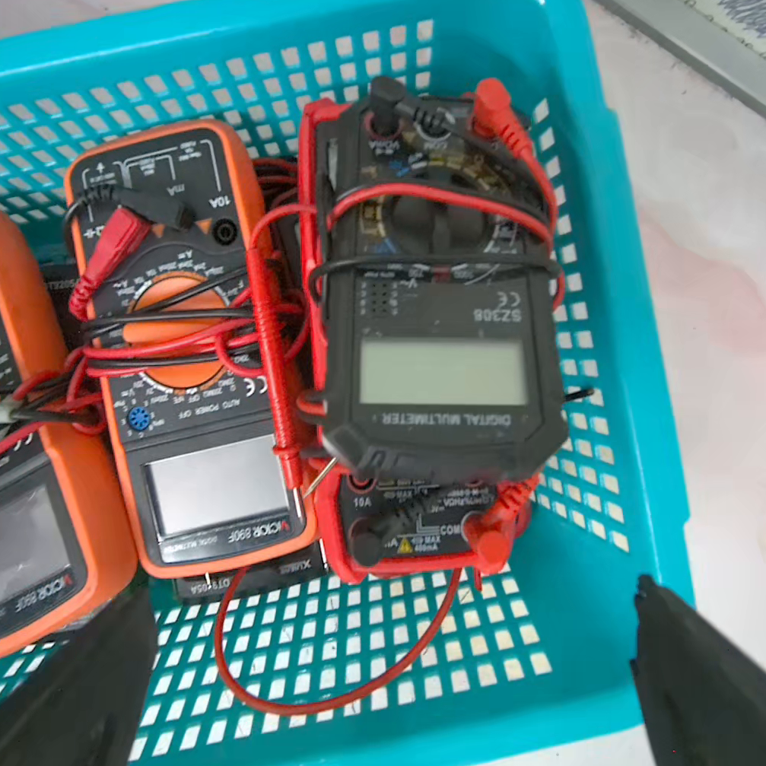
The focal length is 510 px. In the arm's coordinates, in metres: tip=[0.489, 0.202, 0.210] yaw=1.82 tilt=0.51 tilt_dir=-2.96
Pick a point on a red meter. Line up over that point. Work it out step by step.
Red meter: pixel (413, 539)
Where the gripper would land: (377, 492)
Error right in the picture ≈ 0.013 m
Error up in the picture ≈ -0.016 m
Picture right, in the arm's axes = (cos(yaw), sin(yaw)) = (cos(1.82), sin(1.82)) = (-0.247, 0.969)
Picture up, in the arm's axes = (-sin(yaw), cos(yaw)) = (-0.969, -0.247)
Move = error right × picture right + error up × picture up = 0.013 × (-0.247, 0.969) + (-0.016) × (-0.969, -0.247) = (0.012, 0.017) m
Target = tip + move = (0.489, 0.202) + (0.012, 0.017) = (0.501, 0.219) m
Length of the move = √(0.012² + 0.017²) = 0.021 m
Lined up before the move (within 0.02 m)? 0.021 ≥ 0.02, so no
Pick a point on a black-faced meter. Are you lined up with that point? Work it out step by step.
Black-faced meter: pixel (438, 325)
Where the gripper would land: (377, 492)
Error right in the picture ≈ 0.016 m
Error up in the picture ≈ 0.054 m
Picture right, in the arm's axes = (cos(yaw), sin(yaw)) = (cos(1.82), sin(1.82)) = (-0.247, 0.969)
Picture up, in the arm's axes = (-sin(yaw), cos(yaw)) = (-0.969, -0.247)
Move = error right × picture right + error up × picture up = 0.016 × (-0.247, 0.969) + 0.054 × (-0.969, -0.247) = (-0.056, 0.002) m
Target = tip + move = (0.489, 0.202) + (-0.056, 0.002) = (0.433, 0.204) m
Length of the move = √((-0.056)² + 0.002²) = 0.056 m
Lined up (within 0.02 m)? 0.056 ≥ 0.02, so no
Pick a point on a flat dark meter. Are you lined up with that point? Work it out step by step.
Flat dark meter: pixel (246, 583)
Where the gripper would land: (377, 492)
Error right in the picture ≈ -0.062 m
Error up in the picture ≈ -0.060 m
Picture right, in the arm's axes = (cos(yaw), sin(yaw)) = (cos(1.82), sin(1.82)) = (-0.247, 0.969)
Picture up, in the arm's axes = (-sin(yaw), cos(yaw)) = (-0.969, -0.247)
Move = error right × picture right + error up × picture up = -0.062 × (-0.247, 0.969) + (-0.060) × (-0.969, -0.247) = (0.073, -0.045) m
Target = tip + move = (0.489, 0.202) + (0.073, -0.045) = (0.562, 0.157) m
Length of the move = √(0.073² + (-0.045)²) = 0.086 m
Lined up (within 0.02 m)? 0.086 ≥ 0.02, so no
